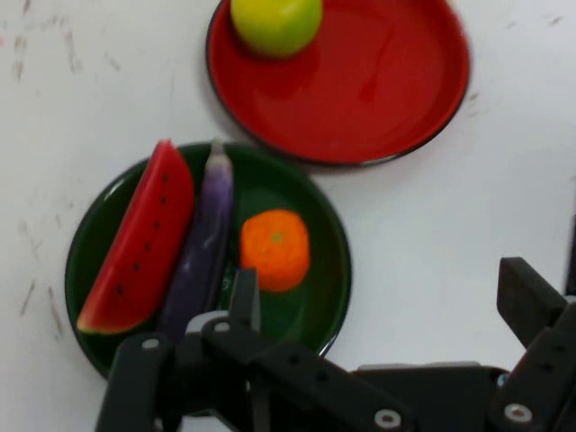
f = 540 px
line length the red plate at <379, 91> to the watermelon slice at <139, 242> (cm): 26.3
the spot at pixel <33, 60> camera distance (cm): 52.0
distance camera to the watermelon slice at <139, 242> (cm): 38.3
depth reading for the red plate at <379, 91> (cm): 50.7
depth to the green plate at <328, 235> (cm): 43.2
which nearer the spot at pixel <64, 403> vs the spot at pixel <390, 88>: spot at pixel <64, 403>
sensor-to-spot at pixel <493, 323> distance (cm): 43.1
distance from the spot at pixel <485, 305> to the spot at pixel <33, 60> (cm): 46.1
